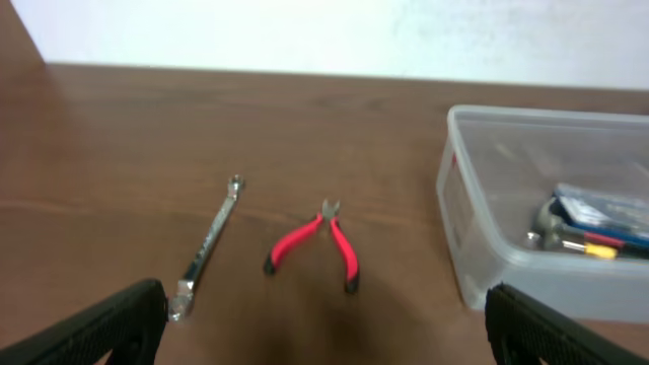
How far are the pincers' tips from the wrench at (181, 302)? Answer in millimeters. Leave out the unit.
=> 234
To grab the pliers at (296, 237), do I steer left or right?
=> left
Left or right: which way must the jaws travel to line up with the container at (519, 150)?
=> right
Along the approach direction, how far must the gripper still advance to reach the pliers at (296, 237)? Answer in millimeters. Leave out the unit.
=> 196
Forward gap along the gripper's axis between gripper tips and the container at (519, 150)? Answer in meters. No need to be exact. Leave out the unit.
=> 0.26
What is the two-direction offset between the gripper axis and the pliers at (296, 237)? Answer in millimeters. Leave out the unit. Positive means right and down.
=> -29, 118
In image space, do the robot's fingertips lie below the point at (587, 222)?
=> yes
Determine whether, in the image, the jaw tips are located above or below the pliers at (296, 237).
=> below
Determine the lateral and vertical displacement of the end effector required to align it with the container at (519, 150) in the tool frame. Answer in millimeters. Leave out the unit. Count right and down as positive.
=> 209, 52
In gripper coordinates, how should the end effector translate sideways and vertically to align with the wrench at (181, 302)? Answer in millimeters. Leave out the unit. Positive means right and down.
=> -125, 143
